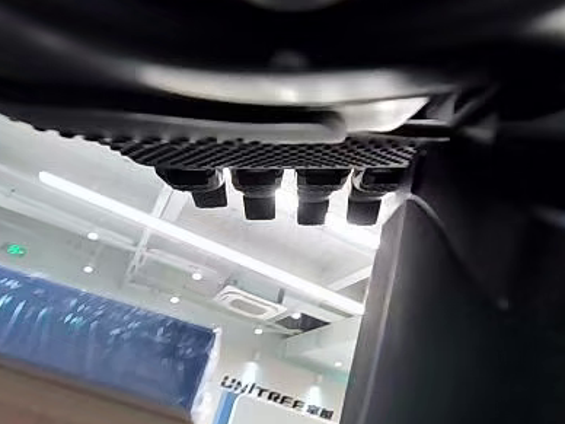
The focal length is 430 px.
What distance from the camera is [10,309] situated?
0.195 meters

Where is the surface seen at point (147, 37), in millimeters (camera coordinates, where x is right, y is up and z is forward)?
(-14, 18, 47)

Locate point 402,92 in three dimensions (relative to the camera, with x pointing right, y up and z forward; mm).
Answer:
(13, 13, 49)

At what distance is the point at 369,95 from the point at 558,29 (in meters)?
0.019

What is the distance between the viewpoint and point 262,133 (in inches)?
2.48

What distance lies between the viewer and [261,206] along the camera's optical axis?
15.7 cm

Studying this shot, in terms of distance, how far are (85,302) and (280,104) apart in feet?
0.617

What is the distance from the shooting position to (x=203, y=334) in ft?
0.682

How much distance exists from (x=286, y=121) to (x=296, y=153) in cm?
2.5

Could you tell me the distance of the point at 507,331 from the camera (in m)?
0.042

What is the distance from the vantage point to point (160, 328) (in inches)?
8.08

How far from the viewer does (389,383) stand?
0.055 meters

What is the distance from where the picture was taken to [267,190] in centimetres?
14.7

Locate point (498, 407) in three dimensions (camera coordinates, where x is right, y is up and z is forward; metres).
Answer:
(0.022, -0.020, 0.043)

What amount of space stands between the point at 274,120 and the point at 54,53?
0.026 m

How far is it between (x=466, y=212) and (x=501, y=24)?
0.019 m

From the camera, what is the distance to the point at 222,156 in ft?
0.287
